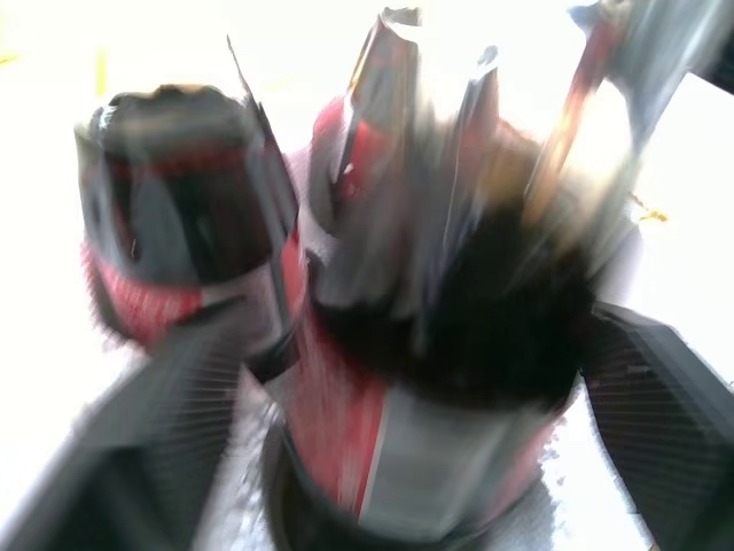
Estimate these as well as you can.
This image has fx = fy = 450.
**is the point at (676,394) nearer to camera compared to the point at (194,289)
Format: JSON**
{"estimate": true}

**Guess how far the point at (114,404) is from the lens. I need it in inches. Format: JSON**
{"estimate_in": 2.4}

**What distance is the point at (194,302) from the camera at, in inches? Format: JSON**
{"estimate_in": 3.7}

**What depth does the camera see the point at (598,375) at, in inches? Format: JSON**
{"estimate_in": 3.3}

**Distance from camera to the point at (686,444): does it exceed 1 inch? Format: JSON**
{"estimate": true}

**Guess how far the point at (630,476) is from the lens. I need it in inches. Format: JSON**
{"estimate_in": 2.8}

